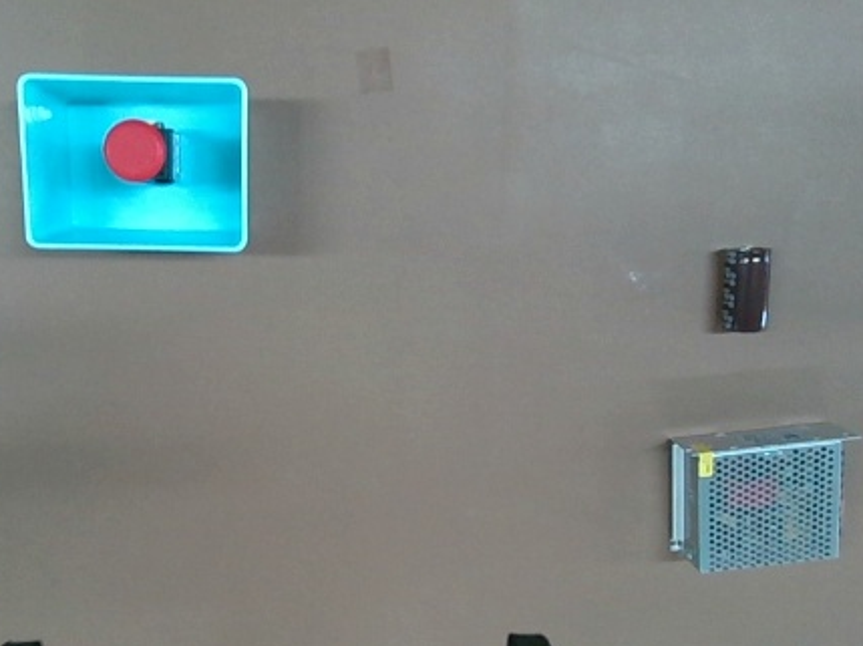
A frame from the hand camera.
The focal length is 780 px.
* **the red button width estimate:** 4.0 cm.
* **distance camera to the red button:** 48.4 cm.
